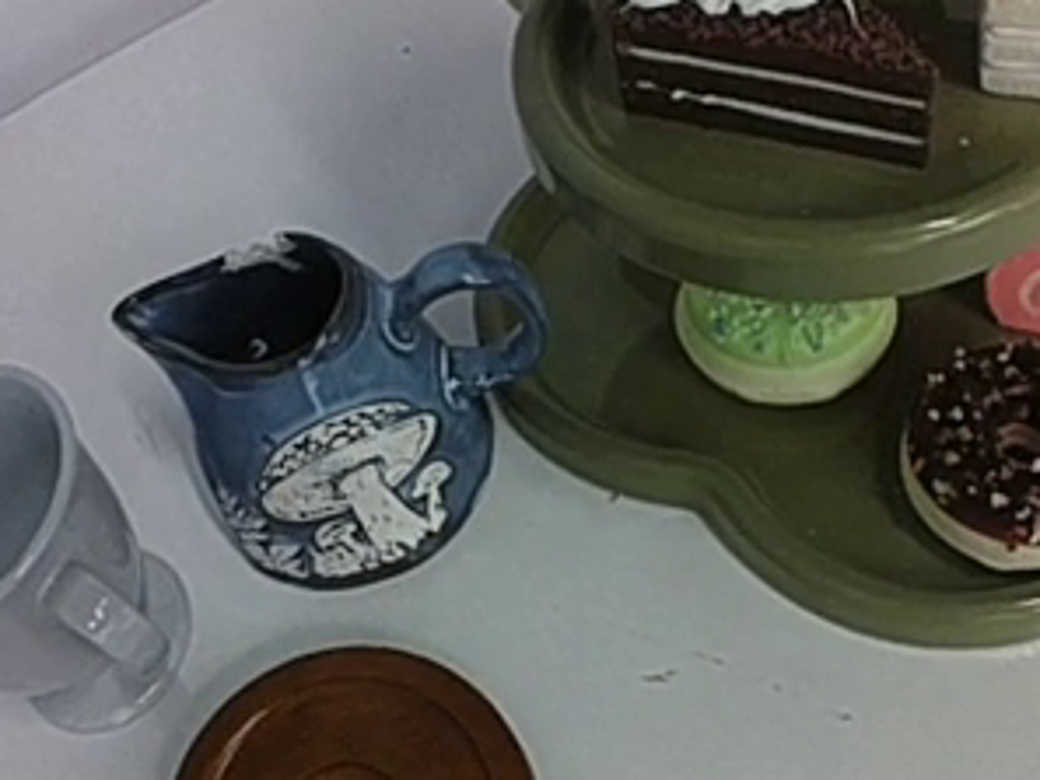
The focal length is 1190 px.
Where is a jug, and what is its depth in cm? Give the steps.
Position in the image: (341, 414)
Endpoints: (205, 467), (534, 288)
Apparent span = √((534 - 205)² + (467 - 288)²) = 375 px
True span ≈ 10.7 cm
Distance = focal length · true span / apparent span = 1190 · 10.7 / 375 = 34.0 cm
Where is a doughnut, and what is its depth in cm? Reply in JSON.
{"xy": [1017, 431], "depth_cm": 32.1}
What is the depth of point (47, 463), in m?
0.308
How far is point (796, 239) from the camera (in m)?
0.228
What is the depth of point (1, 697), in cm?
35.8
